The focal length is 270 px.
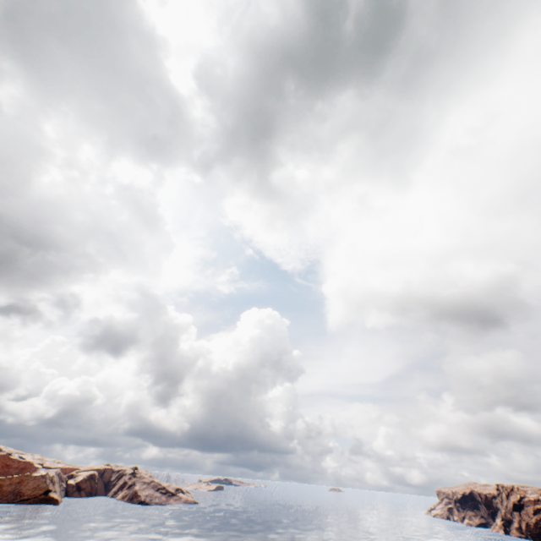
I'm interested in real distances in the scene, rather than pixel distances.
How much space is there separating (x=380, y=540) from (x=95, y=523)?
74.8 metres

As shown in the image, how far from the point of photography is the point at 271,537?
68.0 m

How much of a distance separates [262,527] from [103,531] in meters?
42.0

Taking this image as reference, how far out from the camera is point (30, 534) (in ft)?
177

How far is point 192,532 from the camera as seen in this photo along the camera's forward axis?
66312 millimetres

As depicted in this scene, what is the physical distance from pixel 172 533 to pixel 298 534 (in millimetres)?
33751

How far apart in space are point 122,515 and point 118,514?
1.73 metres

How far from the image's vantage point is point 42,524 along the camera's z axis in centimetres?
6181

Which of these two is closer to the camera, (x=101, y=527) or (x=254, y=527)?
(x=101, y=527)

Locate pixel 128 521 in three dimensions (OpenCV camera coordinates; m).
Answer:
(-37.98, 66.83, 72.12)

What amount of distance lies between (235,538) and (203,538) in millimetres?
7621

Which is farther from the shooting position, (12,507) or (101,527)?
(12,507)

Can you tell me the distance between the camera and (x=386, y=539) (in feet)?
249

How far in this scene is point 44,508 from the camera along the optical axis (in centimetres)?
7894

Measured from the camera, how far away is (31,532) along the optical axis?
5559cm

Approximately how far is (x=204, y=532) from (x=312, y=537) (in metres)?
28.3

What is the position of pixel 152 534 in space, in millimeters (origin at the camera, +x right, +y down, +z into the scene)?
(-26633, 59662, 61094)

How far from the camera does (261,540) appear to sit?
6406 cm

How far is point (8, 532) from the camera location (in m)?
53.7

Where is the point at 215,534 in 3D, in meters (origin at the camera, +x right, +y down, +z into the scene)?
(-13.28, 64.33, 65.88)
